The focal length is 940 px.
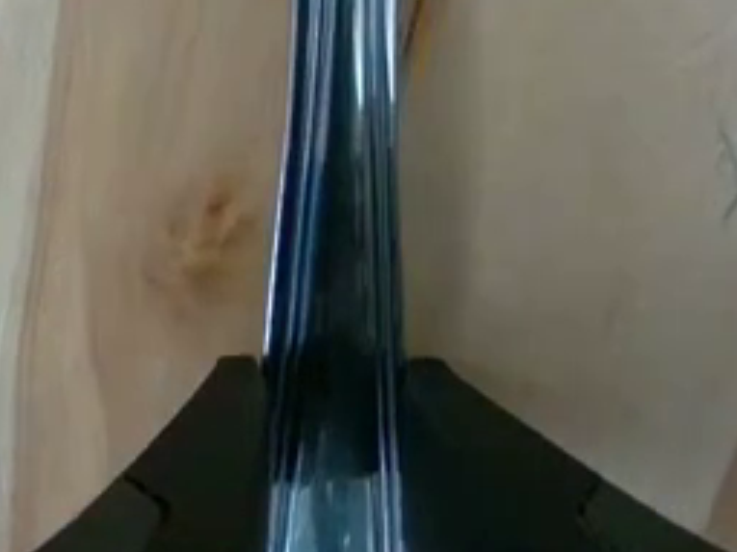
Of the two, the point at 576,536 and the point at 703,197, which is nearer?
the point at 576,536

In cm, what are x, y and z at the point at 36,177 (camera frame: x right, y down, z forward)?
(-3.6, -1.1, 9.8)

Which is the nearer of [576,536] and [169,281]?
[576,536]

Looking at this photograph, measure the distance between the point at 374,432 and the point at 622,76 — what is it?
4.4 centimetres

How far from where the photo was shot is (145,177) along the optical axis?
9.7 centimetres

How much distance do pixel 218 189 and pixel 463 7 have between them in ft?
0.101

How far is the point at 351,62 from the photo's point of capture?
0.294 feet

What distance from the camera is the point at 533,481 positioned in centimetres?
7.8

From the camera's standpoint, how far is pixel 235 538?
67 mm

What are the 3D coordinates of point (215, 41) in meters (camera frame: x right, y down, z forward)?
(-0.015, -0.023, 0.091)

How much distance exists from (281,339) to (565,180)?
0.034m

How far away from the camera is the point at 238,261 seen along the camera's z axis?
9.7 centimetres

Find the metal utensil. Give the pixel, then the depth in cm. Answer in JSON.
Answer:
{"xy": [342, 229], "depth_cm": 9.4}

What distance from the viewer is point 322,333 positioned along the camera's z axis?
0.318 feet

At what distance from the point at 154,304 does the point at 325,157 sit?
1.02 inches

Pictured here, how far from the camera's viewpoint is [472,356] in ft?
0.352

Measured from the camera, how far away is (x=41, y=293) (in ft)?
0.332

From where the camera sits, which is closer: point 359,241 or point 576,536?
point 576,536
